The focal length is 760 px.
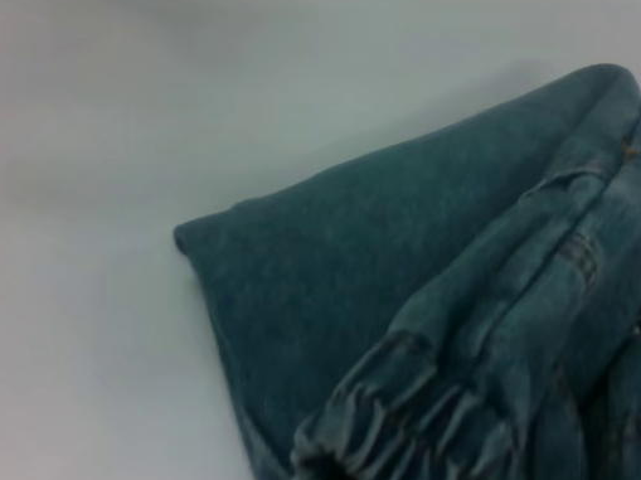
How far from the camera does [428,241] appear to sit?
9.27 inches

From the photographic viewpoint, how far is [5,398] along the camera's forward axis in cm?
22.1

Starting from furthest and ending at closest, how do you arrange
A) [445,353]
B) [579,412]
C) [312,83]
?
1. [312,83]
2. [579,412]
3. [445,353]

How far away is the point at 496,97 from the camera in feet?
1.125

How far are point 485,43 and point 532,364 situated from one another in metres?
0.207

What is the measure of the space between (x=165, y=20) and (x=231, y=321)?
0.445ft

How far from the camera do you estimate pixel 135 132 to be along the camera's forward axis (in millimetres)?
275

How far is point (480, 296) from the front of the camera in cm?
19.7

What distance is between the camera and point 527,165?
249 mm

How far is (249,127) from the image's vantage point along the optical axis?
29.2cm

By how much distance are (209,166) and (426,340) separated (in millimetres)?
126

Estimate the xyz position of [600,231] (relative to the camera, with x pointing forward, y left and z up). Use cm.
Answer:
(21.4, -7.8, 0.2)

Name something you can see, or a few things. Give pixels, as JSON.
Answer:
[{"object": "shorts", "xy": [357, 270]}, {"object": "ruffled waist", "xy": [406, 465]}]

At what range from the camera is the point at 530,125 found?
0.257 meters

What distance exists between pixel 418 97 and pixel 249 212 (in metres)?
0.119

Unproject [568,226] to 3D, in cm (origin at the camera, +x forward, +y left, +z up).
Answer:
(21.2, -6.9, 0.4)

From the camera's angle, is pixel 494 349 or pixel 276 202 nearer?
pixel 494 349

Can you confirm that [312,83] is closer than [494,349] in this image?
No
